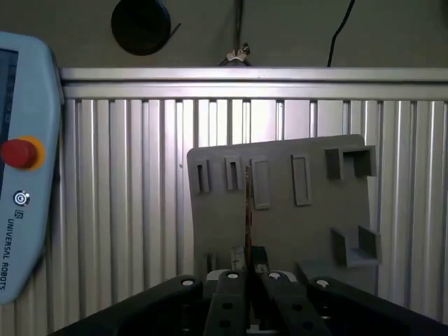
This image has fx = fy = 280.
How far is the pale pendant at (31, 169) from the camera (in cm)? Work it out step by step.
True size ≈ 25.5 cm
Edges: (31, 36), (31, 271)
Size in the image = 271 - 36 = 235 px
Distance = focal length · true size / size in the image = 280 · 25.5 / 235 = 30.4 cm
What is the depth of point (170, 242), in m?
0.330
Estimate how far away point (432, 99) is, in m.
0.324
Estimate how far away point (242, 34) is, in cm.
109.8
